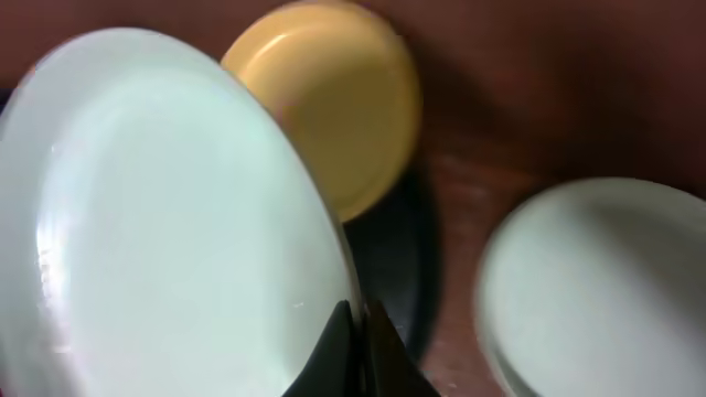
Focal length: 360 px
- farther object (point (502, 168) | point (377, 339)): point (502, 168)
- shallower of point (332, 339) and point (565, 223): point (332, 339)
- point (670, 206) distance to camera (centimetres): 25
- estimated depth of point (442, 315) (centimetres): 27
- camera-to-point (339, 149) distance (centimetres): 30
